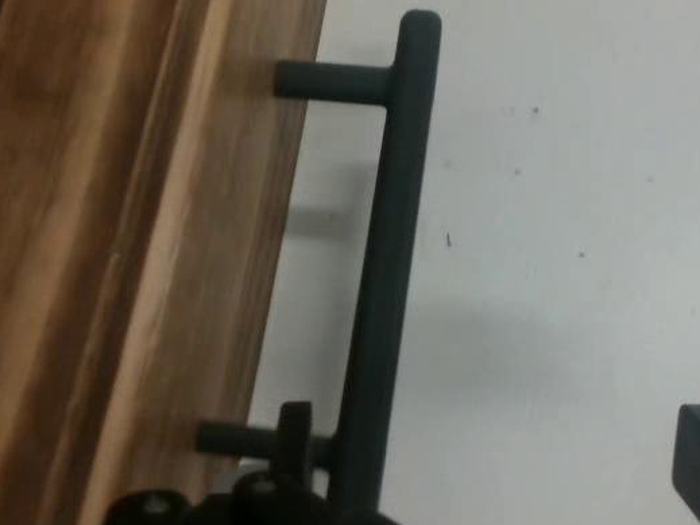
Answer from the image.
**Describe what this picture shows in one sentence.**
A close-up shows a dark bar handle fixed to a brown wooden panel, with a pale speckled surface behind it and dark gripper parts at the edges.

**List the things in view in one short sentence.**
In view are a dark bar handle, a brown wooden panel, a pale speckled surface and dark parts of a gripper.

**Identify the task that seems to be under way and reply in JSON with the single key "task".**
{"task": "reaching for or gripping a bar handle on a wooden door or drawer"}

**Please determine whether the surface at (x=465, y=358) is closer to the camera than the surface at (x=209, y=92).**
nope

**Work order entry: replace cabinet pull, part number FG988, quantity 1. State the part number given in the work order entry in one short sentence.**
The part number is FG988.

